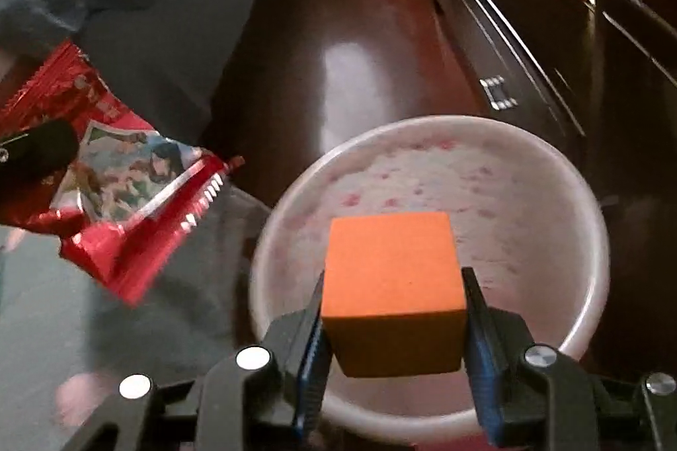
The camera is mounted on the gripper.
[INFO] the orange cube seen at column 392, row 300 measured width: 3.4cm
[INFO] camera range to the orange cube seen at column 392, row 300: 9.2cm
